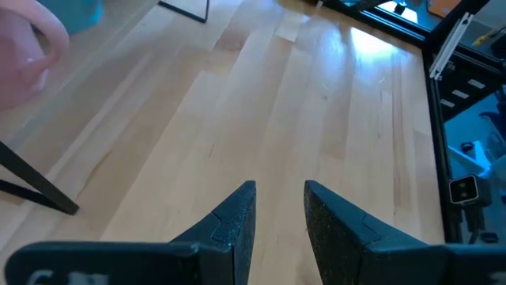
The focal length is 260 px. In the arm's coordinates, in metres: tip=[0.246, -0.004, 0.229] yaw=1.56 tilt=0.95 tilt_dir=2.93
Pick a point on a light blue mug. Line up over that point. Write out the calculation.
Light blue mug: pixel (77, 13)
Where the gripper would land: (209, 266)
Error right in the image ≈ -0.153 m
Error up in the image ≈ 0.172 m
Image right, in the arm's axes = (cos(yaw), sin(yaw)) = (cos(1.56), sin(1.56)) = (0.011, 1.000)
Image up, in the arm's axes = (-sin(yaw), cos(yaw)) = (-1.000, 0.011)
Move = error right × image right + error up × image up = -0.153 × (0.011, 1.000) + 0.172 × (-1.000, 0.011) = (-0.174, -0.151) m
New position = tip + move = (0.246, -0.004) + (-0.174, -0.151) = (0.072, -0.155) m
Length of the move = √((-0.174)² + (-0.151)²) = 0.230 m
Lined up before the move (within 0.02 m)? 0.230 ≥ 0.02, so no
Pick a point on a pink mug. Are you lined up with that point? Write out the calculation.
Pink mug: pixel (25, 63)
Where the gripper would land: (209, 266)
Error right in the image ≈ -0.156 m
Error up in the image ≈ 0.095 m
Image right, in the arm's axes = (cos(yaw), sin(yaw)) = (cos(1.56), sin(1.56)) = (0.011, 1.000)
Image up, in the arm's axes = (-sin(yaw), cos(yaw)) = (-1.000, 0.011)
Move = error right × image right + error up × image up = -0.156 × (0.011, 1.000) + 0.095 × (-1.000, 0.011) = (-0.097, -0.155) m
New position = tip + move = (0.246, -0.004) + (-0.097, -0.155) = (0.149, -0.159) m
Length of the move = √((-0.097)² + (-0.155)²) = 0.183 m
Lined up (within 0.02 m)? 0.183 ≥ 0.02, so no
